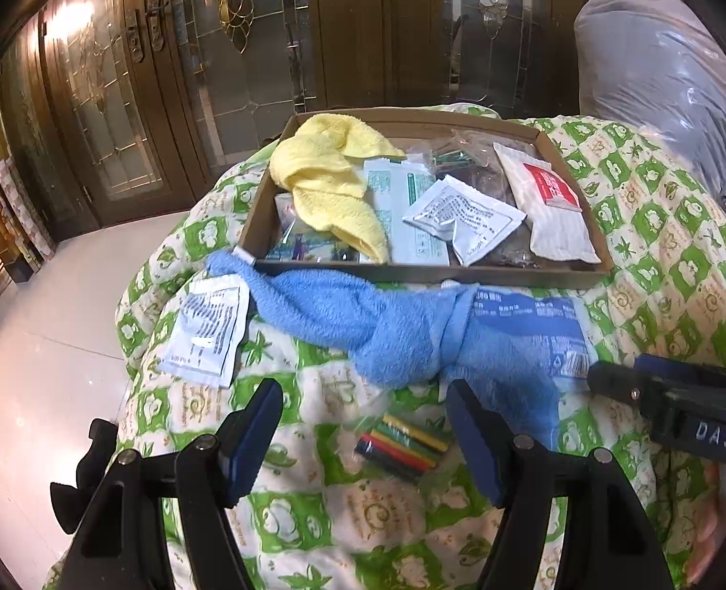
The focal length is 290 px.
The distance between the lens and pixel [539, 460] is 6 cm.
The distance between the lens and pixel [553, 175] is 22 cm.
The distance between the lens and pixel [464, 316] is 15 cm.
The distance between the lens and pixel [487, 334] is 15 cm.
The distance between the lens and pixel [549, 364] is 15 cm.
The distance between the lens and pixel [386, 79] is 78 cm.
